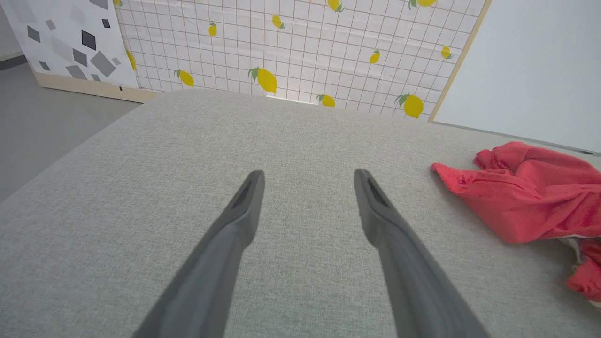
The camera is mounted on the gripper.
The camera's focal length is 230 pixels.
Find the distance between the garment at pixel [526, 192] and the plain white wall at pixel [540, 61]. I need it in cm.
112.1 cm
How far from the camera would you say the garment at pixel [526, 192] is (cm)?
20.3 cm
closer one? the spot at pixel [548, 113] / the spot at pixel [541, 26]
The spot at pixel [541, 26]
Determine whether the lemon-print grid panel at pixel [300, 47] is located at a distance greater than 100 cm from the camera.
No
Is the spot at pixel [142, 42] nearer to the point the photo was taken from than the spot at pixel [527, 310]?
No
